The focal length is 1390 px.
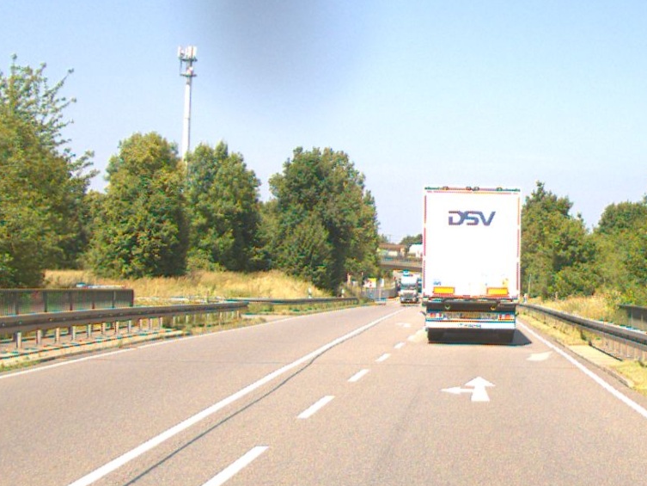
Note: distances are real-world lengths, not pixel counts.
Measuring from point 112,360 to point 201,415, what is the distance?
10.9 metres

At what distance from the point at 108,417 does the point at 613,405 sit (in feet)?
20.9

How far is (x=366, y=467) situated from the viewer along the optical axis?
1145 cm

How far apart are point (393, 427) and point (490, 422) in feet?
3.81

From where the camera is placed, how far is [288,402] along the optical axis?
1756cm

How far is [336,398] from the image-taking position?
60.5 ft

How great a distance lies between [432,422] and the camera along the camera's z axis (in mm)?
15331

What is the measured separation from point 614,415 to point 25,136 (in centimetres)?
3210

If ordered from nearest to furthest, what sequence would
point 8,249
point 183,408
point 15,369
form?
point 183,408 → point 15,369 → point 8,249

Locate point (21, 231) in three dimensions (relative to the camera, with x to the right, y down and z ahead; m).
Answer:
(-9.15, -0.31, 44.15)

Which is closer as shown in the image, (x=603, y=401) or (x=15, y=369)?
(x=603, y=401)

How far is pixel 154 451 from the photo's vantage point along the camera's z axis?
12573 millimetres

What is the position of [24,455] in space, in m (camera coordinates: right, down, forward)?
(-2.57, 1.76, 12.45)

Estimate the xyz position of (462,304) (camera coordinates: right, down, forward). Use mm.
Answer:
(3904, 1639, 38914)

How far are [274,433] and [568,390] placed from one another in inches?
291

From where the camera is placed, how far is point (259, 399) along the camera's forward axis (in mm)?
18166

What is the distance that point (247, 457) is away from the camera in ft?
40.0

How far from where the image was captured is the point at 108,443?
13.3m

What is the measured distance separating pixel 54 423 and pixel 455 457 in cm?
490

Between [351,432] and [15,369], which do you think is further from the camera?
[15,369]

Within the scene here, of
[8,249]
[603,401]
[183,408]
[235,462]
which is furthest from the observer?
[8,249]

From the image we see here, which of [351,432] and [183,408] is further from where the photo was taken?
[183,408]

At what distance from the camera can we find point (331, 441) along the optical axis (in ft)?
43.9
